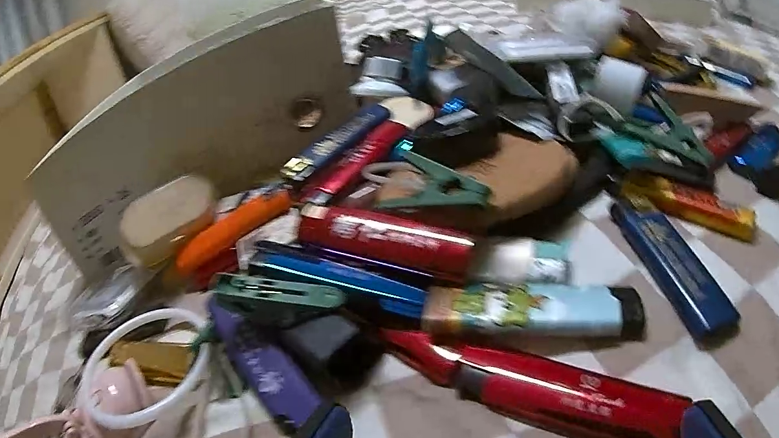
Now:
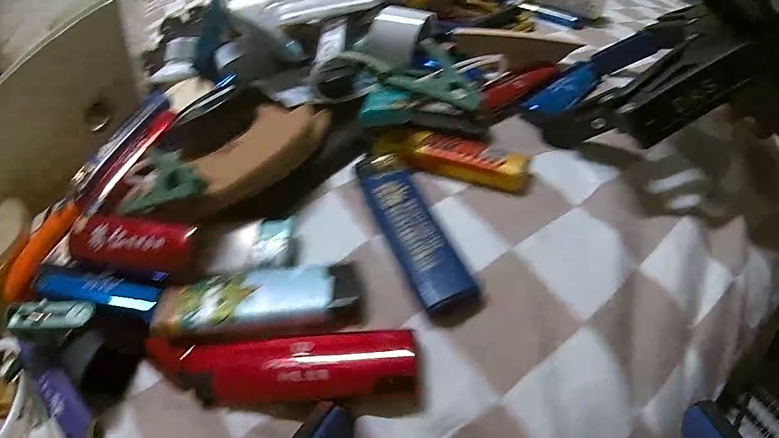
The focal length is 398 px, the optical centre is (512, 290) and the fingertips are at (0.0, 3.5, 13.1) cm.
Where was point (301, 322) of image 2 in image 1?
[595, 334]
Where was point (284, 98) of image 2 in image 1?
[533, 131]
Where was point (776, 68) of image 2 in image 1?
out of view
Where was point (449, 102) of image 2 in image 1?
[678, 153]
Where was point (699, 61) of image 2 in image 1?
out of view
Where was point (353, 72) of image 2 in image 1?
[593, 117]
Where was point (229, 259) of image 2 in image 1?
[499, 269]
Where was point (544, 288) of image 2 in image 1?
out of view
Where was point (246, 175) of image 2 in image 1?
[525, 195]
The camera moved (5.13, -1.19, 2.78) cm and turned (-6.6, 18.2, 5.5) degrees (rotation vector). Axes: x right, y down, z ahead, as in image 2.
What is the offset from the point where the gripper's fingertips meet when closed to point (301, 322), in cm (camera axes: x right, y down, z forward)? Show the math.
In image 1: (595, 334)
Lens distortion: too large to triangulate
Depth ≈ 11.4 cm
Right of the camera ≈ -6.7 cm
Down from the camera ≈ 1.0 cm
From the fingertips = (right, down, depth) − fingertips = (-6.7, 1.0, 11.4) − (0.0, 3.5, 13.1) = (-6.7, -2.5, -1.7) cm
If I closed now, would that point be between the fingertips? no
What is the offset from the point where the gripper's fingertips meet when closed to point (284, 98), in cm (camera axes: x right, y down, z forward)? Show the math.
In image 1: (533, 131)
Lens distortion: too large to triangulate
Depth ≈ 15.5 cm
Right of the camera ≈ -11.2 cm
Down from the camera ≈ -9.4 cm
From the fingertips = (right, down, depth) − fingertips = (-11.2, -9.4, 15.5) − (0.0, 3.5, 13.1) = (-11.2, -12.9, 2.4) cm
If I closed now, would that point be between the fingertips? no
